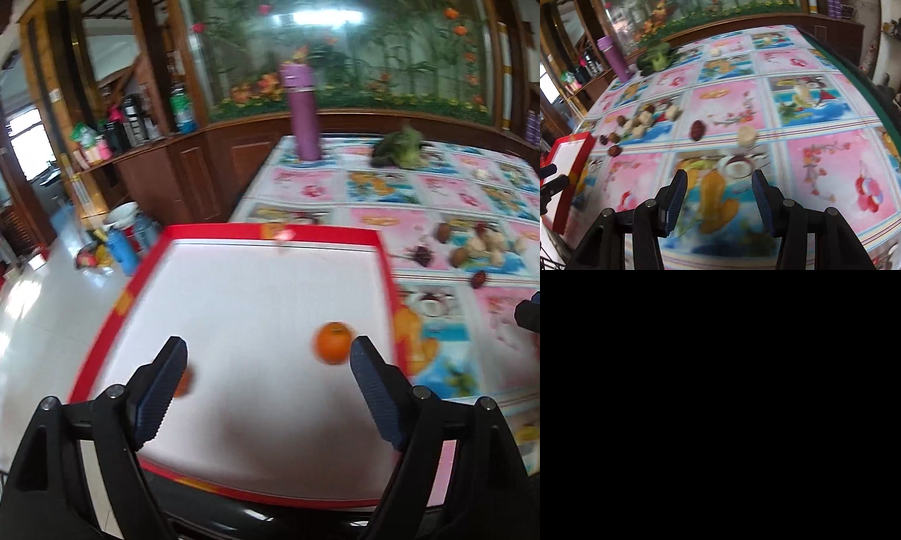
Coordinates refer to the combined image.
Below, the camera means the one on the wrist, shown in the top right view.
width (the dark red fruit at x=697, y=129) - 0.9 inches
